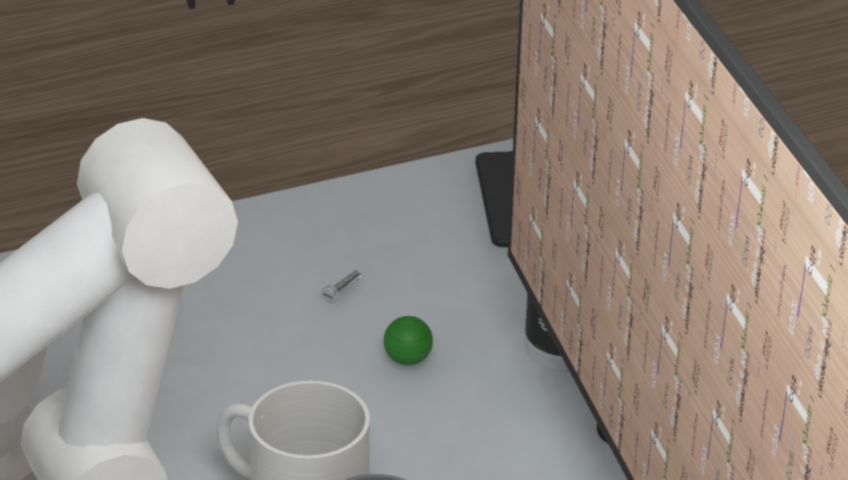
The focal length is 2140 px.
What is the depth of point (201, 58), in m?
3.71
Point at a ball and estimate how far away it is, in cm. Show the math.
Pixel: (408, 340)
Opposite edges: (383, 341), (432, 341)
Size in pixels = 432 − 383 = 49 px
Actual size ≈ 3.9 cm
Distance = focal length × actual size ÷ size in pixels = 2140 × 3.9 ÷ 49 = 170.3 cm
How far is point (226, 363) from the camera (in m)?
1.71
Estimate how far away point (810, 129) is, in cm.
355.7
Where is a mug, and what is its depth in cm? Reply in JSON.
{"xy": [301, 432], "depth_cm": 156.6}
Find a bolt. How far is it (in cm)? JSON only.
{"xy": [334, 290], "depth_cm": 177.2}
